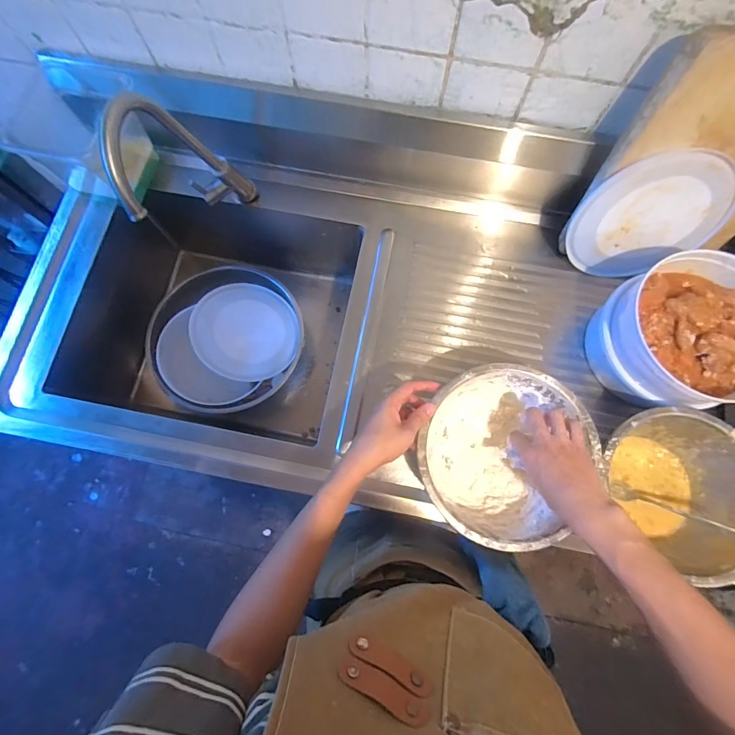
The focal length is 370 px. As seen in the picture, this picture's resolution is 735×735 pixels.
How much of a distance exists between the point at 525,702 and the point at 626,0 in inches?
26.46

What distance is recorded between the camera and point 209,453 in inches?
23.58

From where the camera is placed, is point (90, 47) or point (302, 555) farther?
point (90, 47)

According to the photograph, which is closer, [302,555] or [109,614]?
[302,555]

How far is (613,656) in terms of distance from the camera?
3.751ft

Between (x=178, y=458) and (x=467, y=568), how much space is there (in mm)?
458

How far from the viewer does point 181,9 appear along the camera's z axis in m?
0.500

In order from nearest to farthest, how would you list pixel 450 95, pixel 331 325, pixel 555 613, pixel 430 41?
pixel 430 41 < pixel 450 95 < pixel 331 325 < pixel 555 613

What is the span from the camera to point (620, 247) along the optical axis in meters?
0.591

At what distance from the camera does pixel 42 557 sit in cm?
131.1

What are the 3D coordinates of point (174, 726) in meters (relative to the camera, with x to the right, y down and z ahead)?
(-0.141, 0.262, 0.269)

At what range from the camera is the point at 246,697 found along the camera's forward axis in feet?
1.034

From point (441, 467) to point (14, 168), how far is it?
5.290 ft

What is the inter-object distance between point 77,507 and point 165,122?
4.871 feet

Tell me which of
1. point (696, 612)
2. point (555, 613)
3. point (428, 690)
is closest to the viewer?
point (428, 690)

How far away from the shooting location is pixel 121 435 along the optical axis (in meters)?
0.581

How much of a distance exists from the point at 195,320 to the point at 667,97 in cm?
76.7

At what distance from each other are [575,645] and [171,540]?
1.441 meters

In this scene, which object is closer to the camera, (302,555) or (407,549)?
(302,555)

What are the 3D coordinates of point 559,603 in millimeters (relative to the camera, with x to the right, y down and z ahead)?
(632, 776, 1216)

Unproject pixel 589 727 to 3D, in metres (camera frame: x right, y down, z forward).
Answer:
(0.704, 1.144, 1.173)

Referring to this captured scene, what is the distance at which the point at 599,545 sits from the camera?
37.9 cm

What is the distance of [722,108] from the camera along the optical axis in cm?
42.8
